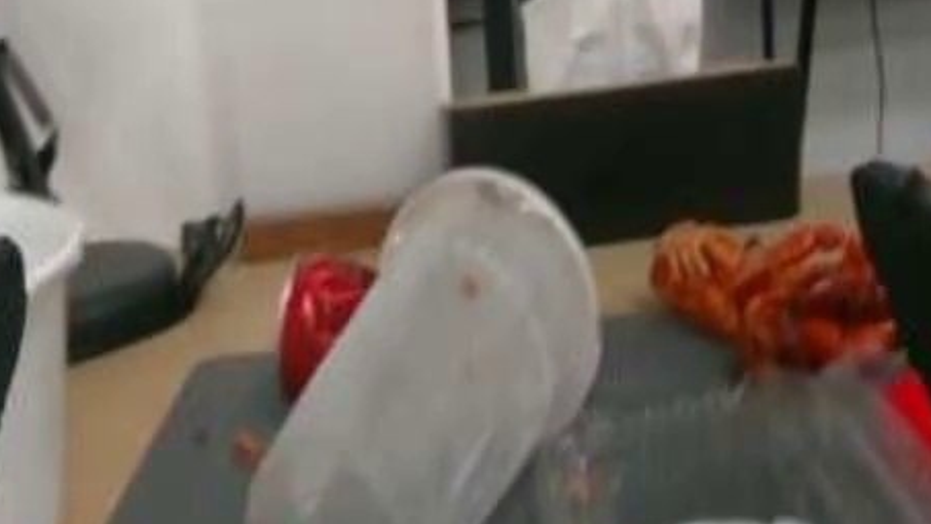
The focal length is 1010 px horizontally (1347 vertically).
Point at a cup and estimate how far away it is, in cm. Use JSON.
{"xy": [434, 416], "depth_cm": 30.2}
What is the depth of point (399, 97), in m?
0.707
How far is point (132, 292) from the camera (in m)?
0.594
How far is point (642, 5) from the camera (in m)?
0.672
